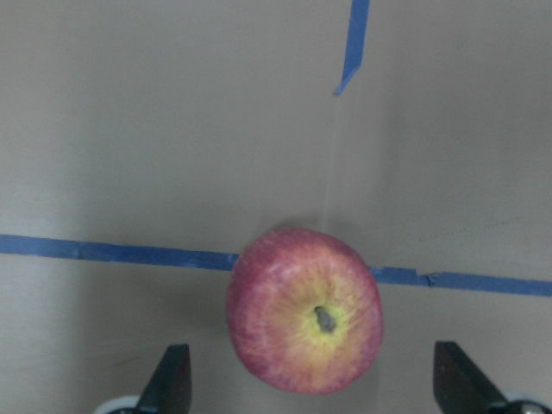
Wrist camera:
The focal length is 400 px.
Is the apple small enough across to fit a 4 centimetres opening? Yes or no?
No

